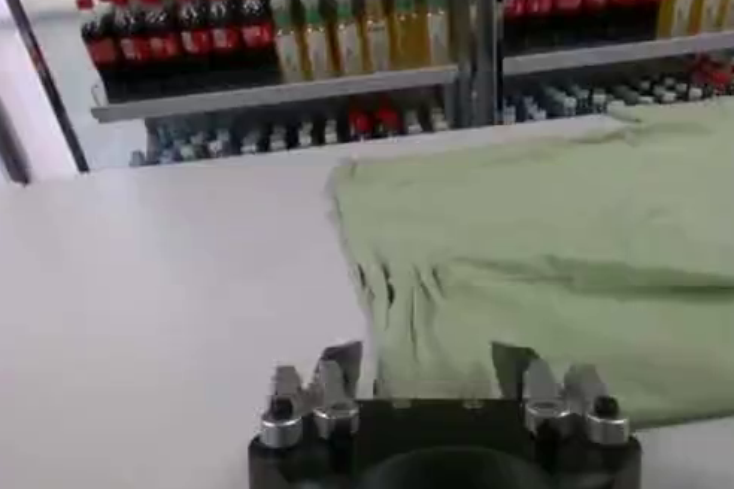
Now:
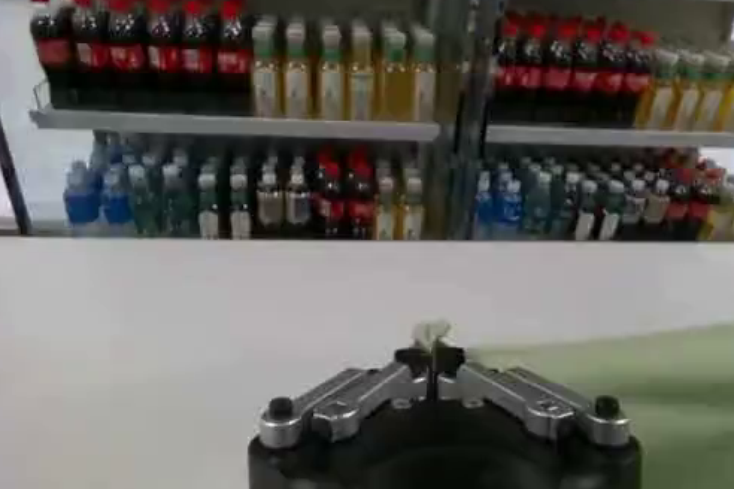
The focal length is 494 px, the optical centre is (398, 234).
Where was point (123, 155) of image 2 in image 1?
[173, 141]
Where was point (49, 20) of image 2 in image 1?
[96, 23]
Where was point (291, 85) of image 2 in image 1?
[312, 48]
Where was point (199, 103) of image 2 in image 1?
[232, 79]
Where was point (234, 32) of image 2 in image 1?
[255, 7]
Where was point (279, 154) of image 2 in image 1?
[313, 119]
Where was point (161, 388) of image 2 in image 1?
[216, 241]
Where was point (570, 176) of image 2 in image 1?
[596, 97]
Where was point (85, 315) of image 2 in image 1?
[154, 210]
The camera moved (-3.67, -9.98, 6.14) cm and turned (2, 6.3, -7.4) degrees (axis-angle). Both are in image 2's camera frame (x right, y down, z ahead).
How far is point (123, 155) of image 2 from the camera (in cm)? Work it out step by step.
In image 1: (173, 141)
Lens distortion: small
With the camera's turn undone = (173, 141) rotated by (-2, -6.3, 7.4) degrees = (120, 121)
Disparity in y = 121 - 155 = -34 px
Pixels from centre = 121 - 234 = -113 px
Depth = (focal length * move down - pixels from centre * move ahead) / disparity = (494 * (-9.98) - (-113) * 6.14) / (-34) = (-4930.12 - (-693.82)) / (-34) = -4236.3 / (-34) = 124.6 cm
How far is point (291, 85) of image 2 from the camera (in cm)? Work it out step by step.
In image 1: (312, 48)
Lens distortion: small
With the camera's turn undone = (312, 48) rotated by (-2, -6.3, 7.4) degrees = (281, 50)
Disparity in y = 50 - 85 = -35 px
Pixels from centre = 50 - 234 = -184 px
Depth = (focal length * move down - pixels from centre * move ahead) / disparity = (494 * (-9.98) - (-184) * 6.14) / (-35) = (-4930.12 - (-1129.76)) / (-35) = -3800.36 / (-35) = 108.6 cm
